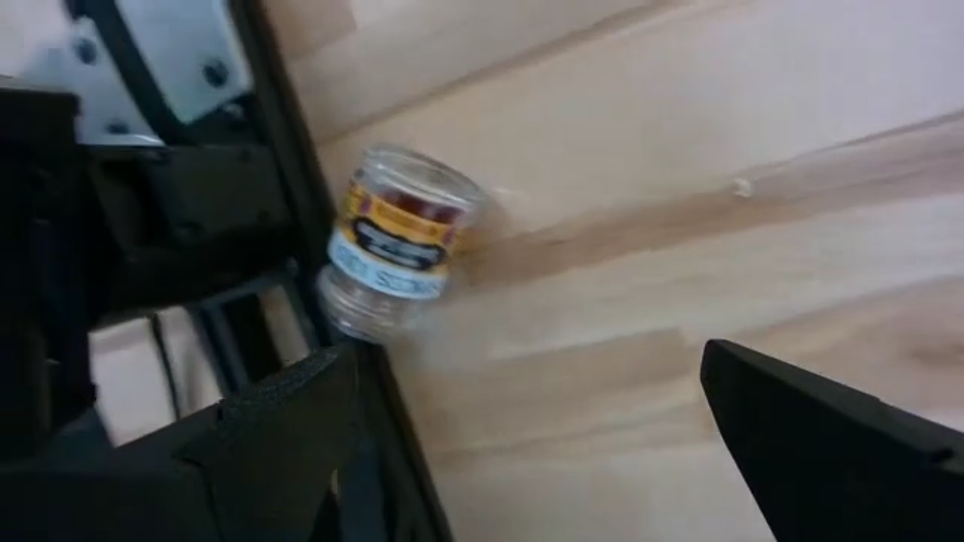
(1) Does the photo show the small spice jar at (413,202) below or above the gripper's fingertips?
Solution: above
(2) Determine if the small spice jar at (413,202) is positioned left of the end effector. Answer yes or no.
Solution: yes
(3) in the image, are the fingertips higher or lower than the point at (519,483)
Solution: higher
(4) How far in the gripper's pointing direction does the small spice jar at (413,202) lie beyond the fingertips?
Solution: 4.4 cm
